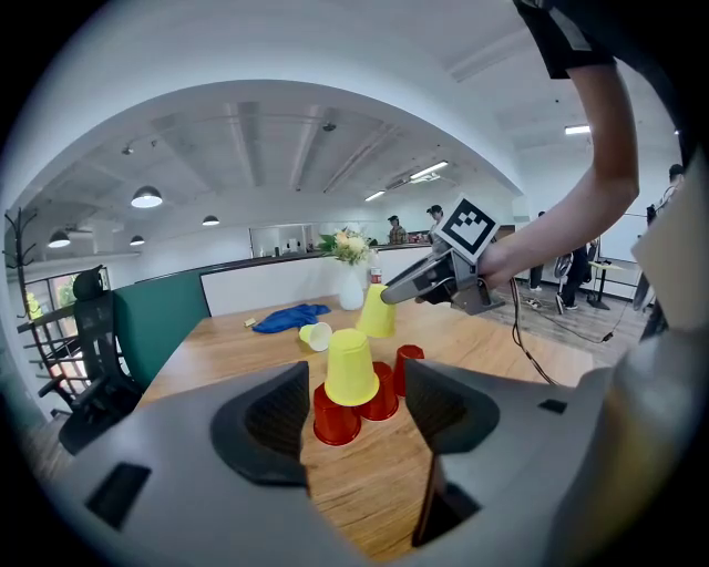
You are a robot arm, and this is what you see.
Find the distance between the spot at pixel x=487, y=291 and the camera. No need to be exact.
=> 0.20 m, roughly.
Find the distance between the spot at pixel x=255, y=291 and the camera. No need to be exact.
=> 0.73 m, roughly.
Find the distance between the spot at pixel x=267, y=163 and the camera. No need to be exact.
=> 3.43 m, roughly.
